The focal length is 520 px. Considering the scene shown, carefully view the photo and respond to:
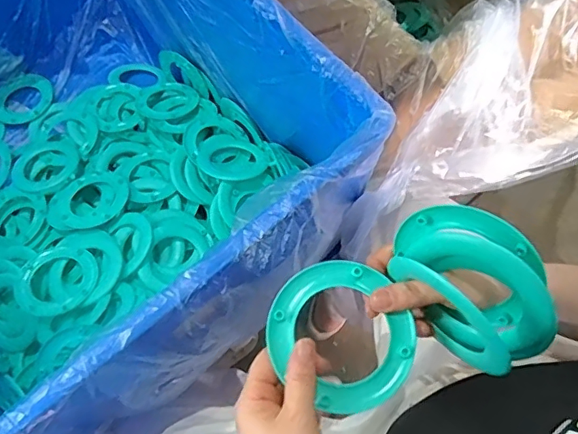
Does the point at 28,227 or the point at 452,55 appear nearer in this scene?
the point at 452,55

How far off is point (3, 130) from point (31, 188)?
181 millimetres

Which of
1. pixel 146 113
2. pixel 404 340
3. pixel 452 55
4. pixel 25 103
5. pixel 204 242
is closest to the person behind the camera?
pixel 404 340

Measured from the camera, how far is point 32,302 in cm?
67.4

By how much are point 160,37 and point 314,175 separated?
576 millimetres

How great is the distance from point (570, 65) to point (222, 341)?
1.774 feet

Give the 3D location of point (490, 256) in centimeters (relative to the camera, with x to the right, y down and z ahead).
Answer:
(13.1, 2.5, 33.5)

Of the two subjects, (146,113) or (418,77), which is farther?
(146,113)

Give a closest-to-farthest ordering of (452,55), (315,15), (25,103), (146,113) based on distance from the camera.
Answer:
(452,55) < (315,15) < (146,113) < (25,103)

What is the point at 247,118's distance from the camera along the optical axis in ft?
2.654

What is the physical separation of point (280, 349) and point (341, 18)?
0.458 metres

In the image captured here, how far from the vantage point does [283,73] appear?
0.625 m

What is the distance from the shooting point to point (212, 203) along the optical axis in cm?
75.0

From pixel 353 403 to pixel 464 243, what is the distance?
13.5 centimetres

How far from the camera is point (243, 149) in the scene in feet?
2.664

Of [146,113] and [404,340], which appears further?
[146,113]

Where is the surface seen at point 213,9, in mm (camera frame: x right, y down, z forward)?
(-99, -271, 676)

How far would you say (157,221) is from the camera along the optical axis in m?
0.749

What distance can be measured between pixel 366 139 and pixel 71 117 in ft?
1.974

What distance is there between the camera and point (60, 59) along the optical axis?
3.286 feet

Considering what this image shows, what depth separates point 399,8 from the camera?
1.101 m

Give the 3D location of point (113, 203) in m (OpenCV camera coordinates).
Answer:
(-0.262, -0.020, 0.774)

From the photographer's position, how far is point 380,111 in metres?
0.512
